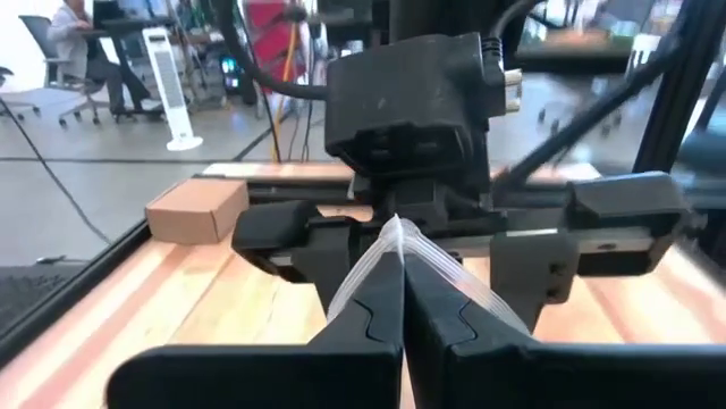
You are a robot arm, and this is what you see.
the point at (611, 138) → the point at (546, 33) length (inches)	98.9
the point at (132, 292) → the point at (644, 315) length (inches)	22.3
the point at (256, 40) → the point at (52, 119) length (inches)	101.8
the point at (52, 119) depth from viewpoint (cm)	402.7
